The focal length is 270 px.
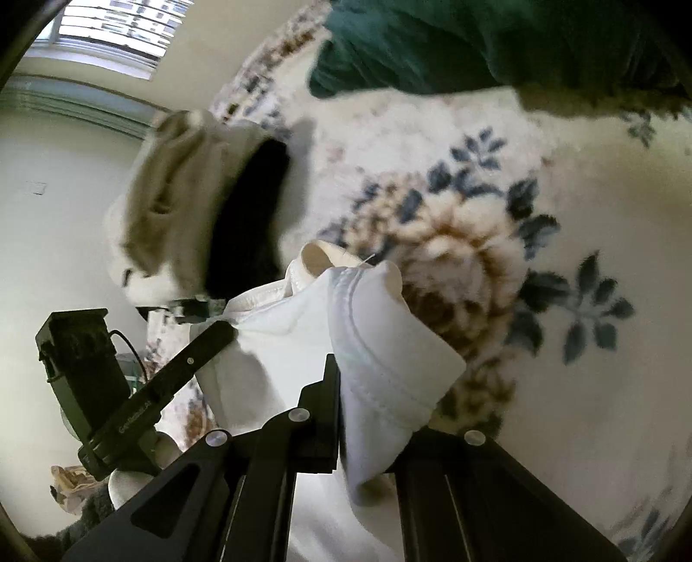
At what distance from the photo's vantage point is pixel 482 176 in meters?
0.149

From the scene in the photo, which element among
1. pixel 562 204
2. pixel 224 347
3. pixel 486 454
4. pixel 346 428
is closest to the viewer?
pixel 486 454

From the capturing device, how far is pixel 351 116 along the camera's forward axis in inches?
9.89

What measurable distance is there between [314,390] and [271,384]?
5.00 inches

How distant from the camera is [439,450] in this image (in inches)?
2.49

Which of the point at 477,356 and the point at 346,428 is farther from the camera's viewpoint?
the point at 477,356

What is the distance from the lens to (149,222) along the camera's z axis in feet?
0.658

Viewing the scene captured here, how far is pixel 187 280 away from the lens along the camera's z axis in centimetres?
23.8

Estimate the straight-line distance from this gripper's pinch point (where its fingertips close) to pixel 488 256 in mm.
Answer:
103

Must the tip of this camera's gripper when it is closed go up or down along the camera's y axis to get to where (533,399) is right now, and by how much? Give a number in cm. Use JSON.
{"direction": "down", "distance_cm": 2.5}

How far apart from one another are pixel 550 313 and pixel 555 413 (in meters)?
0.057

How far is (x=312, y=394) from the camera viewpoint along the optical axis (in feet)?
0.303

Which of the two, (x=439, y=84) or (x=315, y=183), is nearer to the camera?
(x=439, y=84)

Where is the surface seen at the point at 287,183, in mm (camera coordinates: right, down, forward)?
(-71, -130, 308)

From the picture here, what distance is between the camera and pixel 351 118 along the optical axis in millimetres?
250

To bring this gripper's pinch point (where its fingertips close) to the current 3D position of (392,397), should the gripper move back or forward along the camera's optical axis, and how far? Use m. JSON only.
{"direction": "back", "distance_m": 0.052}

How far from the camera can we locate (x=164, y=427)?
0.421 m

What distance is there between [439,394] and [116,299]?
7.287 feet

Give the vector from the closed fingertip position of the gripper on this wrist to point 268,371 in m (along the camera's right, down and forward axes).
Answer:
(-0.064, 0.032, 0.077)

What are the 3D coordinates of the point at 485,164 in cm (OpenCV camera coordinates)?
(9.6, -8.5, 14.8)

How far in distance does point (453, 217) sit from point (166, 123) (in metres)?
0.299

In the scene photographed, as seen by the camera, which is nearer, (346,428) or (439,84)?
(346,428)

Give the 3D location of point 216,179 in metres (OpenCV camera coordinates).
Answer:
(-0.148, -0.126, 0.262)

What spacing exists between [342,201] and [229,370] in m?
0.193

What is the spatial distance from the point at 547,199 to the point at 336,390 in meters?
0.156

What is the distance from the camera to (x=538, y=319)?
0.117 metres

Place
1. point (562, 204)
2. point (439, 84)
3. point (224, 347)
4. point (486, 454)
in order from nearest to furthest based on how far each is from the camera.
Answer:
point (486, 454)
point (562, 204)
point (439, 84)
point (224, 347)
